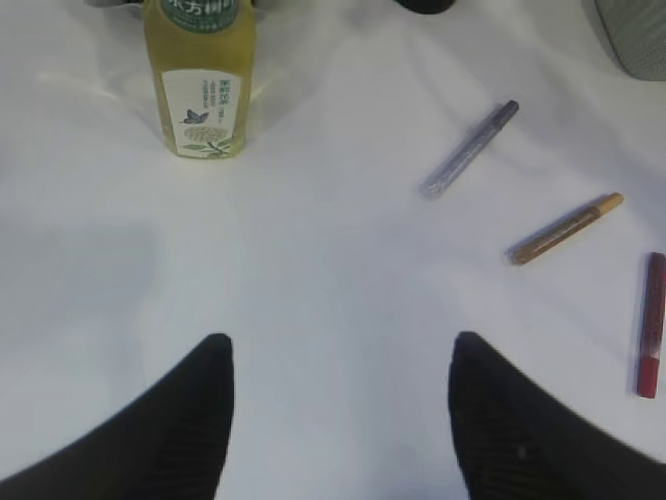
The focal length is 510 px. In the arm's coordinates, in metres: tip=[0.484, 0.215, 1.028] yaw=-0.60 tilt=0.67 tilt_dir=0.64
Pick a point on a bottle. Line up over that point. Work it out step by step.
Bottle: pixel (201, 77)
Going straight down, the gripper lands at: (247, 369)
Offset right in the picture ≈ -0.043 m
Offset up in the picture ≈ 0.157 m
Picture right, in the arm's axes = (cos(yaw), sin(yaw)) = (cos(-0.60), sin(-0.60)) = (0.825, -0.565)
Picture up, in the arm's axes = (-sin(yaw), cos(yaw)) = (0.565, 0.825)
Move = offset right · picture right + offset up · picture up = -0.043 · (0.825, -0.565) + 0.157 · (0.565, 0.825) = (0.053, 0.154) m
Target = tip + move = (0.484, 0.215) + (0.053, 0.154) = (0.537, 0.369) m
Distance to move = √(0.053² + 0.154²) = 0.163 m
Lined up before moving (within 0.02 m)? 0.163 ≥ 0.02, so no
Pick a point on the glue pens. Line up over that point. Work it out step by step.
Glue pens: pixel (565, 228)
Going straight down, the gripper lands at: (247, 369)
Offset right in the picture ≈ 0.267 m
Offset up in the picture ≈ 0.120 m
Picture right, in the arm's axes = (cos(yaw), sin(yaw)) = (cos(-0.60), sin(-0.60)) = (0.825, -0.565)
Picture up, in the arm's axes = (-sin(yaw), cos(yaw)) = (0.565, 0.825)
Move = offset right · picture right + offset up · picture up = 0.267 · (0.825, -0.565) + 0.120 · (0.565, 0.825) = (0.288, -0.052) m
Target = tip + move = (0.484, 0.215) + (0.288, -0.052) = (0.772, 0.163) m
Distance to move = √(0.288² + (-0.052)²) = 0.293 m
Lined up before moving (within 0.02 m)? 0.293 ≥ 0.02, so no
